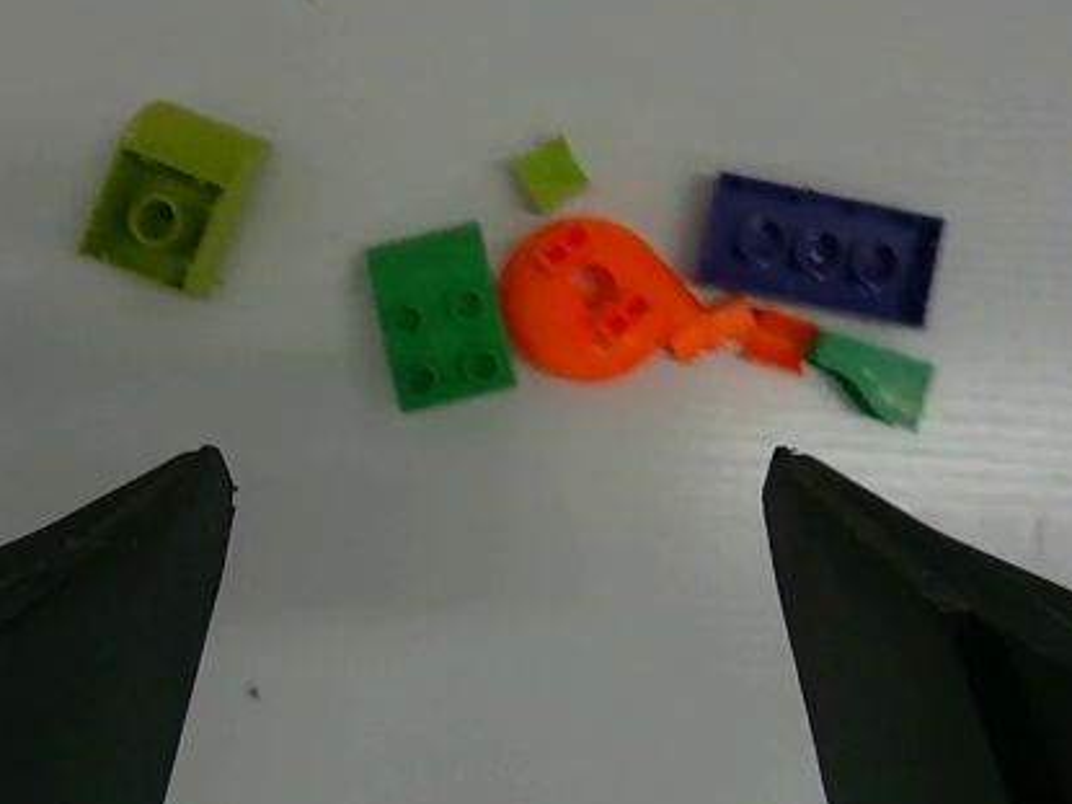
**If I crop a thin strip at a time from the left side, which of the lime green lego at (182, 177) or the green brick at (435, 288) stays in the picture longer?**
the green brick

**If a bug swapped left and right in a detector, which object would it wrongly call the left one, the lime green lego at (182, 177) or the green brick at (435, 288)?**
the green brick

